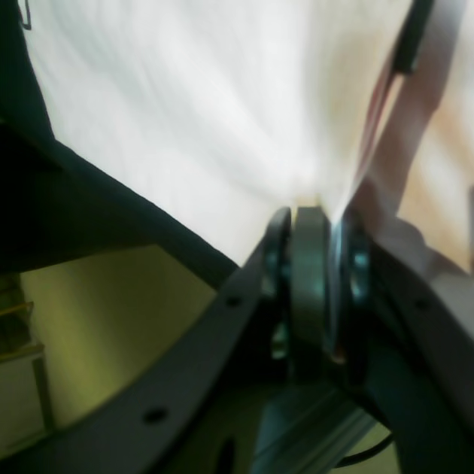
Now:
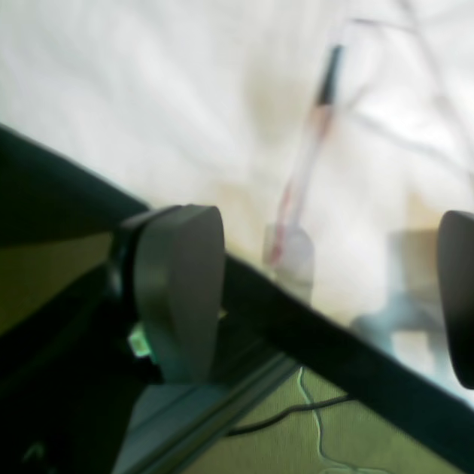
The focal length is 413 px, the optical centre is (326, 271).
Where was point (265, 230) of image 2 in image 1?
hidden
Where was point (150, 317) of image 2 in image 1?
on the gripper
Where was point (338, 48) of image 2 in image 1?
out of view
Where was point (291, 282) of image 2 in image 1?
hidden
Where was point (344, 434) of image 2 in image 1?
hidden
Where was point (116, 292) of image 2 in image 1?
on the gripper
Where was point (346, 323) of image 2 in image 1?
out of view
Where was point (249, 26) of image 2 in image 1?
out of view
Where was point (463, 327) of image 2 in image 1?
on the gripper
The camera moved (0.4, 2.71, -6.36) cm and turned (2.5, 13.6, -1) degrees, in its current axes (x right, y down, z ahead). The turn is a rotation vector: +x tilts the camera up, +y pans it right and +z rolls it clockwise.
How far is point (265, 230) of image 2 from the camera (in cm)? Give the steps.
In image 1: hidden, so can't triangulate
Depth ≈ 19.2 cm
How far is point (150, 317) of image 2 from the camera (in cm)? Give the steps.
In image 1: it moves with the camera, so can't triangulate
Depth ≈ 7.8 cm
